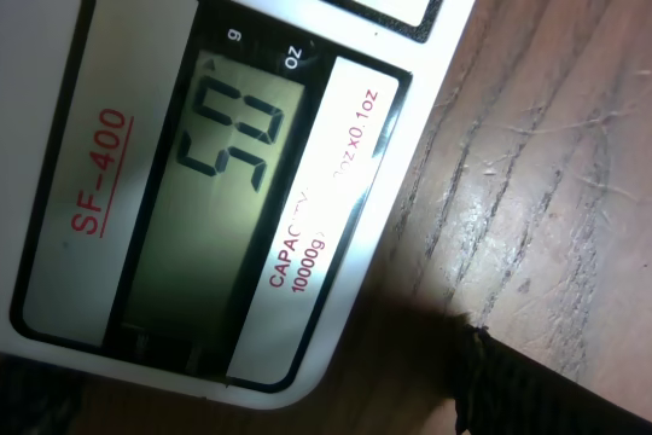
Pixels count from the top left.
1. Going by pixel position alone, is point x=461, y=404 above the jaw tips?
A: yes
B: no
B
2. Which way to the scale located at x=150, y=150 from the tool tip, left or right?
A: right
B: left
B
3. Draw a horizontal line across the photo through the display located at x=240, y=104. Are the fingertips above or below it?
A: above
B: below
B
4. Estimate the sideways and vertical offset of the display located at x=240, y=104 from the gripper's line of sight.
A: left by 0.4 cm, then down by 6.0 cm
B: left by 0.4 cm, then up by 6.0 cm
B
